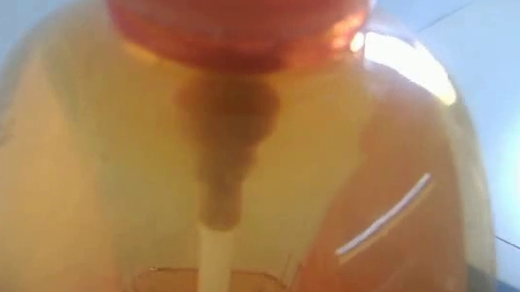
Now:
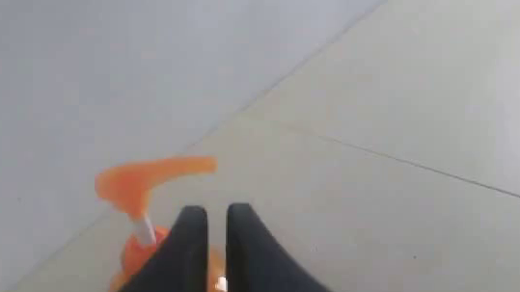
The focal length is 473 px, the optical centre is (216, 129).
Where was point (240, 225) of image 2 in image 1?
on the gripper
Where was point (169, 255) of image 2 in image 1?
on the gripper
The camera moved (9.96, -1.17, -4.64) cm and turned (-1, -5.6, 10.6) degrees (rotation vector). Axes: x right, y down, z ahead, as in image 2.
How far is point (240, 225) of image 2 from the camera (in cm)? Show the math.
In image 1: it moves with the camera, so can't triangulate
Estimated depth ≈ 11.1 cm
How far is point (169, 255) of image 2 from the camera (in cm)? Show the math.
In image 1: it moves with the camera, so can't triangulate
Estimated depth ≈ 9.7 cm
